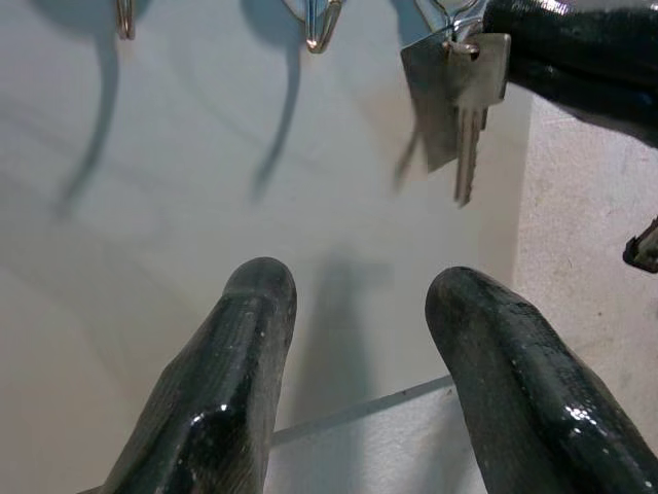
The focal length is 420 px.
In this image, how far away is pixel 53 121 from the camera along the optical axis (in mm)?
119

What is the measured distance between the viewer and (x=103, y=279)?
0.444ft

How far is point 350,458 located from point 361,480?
18 mm

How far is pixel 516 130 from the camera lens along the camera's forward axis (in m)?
0.194

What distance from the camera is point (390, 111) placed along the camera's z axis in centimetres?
16.2

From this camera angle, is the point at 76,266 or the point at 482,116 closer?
the point at 76,266

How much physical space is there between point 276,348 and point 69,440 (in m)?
0.117

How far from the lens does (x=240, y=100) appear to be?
139mm

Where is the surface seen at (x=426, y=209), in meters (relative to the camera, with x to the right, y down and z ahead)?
(0.041, -0.016, 0.182)

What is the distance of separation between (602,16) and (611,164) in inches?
5.68

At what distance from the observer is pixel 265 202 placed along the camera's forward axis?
151 millimetres

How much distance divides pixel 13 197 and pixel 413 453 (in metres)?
0.218

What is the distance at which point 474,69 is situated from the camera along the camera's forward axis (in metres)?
0.148

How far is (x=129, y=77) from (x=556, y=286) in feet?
0.788

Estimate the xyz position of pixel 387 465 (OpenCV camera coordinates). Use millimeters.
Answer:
(30, 118, 224)

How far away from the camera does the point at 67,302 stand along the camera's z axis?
0.133 metres

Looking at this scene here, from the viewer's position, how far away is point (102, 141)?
125mm

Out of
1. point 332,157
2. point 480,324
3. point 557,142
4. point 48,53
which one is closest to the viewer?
point 480,324

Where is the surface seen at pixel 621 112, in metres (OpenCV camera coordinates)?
(0.091, -0.042, 0.131)

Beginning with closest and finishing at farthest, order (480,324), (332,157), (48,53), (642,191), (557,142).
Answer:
(480,324)
(48,53)
(332,157)
(557,142)
(642,191)

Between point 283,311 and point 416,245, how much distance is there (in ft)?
0.363

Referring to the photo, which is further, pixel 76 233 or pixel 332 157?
pixel 332 157

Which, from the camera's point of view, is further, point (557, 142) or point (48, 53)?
point (557, 142)
